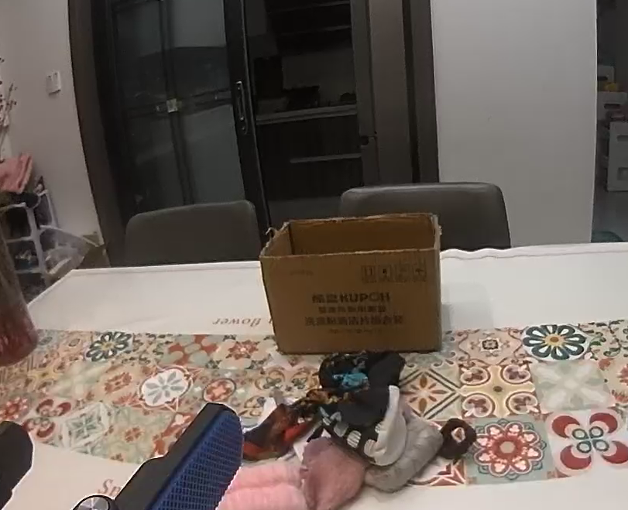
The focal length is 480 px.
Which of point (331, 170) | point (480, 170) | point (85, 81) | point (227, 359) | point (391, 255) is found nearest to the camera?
point (391, 255)

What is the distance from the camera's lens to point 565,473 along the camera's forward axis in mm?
381

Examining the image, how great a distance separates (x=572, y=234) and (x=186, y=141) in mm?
1647

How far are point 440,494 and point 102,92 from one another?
7.115ft

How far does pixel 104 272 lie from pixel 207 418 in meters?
1.150

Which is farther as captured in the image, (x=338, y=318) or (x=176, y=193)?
(x=176, y=193)

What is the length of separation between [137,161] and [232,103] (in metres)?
0.583

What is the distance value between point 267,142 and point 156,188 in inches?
72.81

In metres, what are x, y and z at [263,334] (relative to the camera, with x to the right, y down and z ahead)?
(-0.081, 0.123, 0.741)

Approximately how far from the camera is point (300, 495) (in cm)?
39.6

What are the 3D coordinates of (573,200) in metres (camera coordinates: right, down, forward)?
(0.955, -0.211, 1.581)

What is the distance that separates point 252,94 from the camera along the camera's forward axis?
185.2 cm

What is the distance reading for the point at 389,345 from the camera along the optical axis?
62.9 centimetres

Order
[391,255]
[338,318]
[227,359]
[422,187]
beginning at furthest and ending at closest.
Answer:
[422,187], [227,359], [338,318], [391,255]

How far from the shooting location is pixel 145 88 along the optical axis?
195.0 cm

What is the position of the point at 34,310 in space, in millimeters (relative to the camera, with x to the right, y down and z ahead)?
(-675, 121, 988)

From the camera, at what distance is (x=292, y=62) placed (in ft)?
12.668

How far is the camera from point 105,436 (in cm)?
56.4

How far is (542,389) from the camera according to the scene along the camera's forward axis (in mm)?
503

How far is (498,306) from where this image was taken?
698mm

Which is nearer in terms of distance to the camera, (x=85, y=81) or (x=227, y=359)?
(x=227, y=359)

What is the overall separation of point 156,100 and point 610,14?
3586mm

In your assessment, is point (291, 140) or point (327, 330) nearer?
point (327, 330)
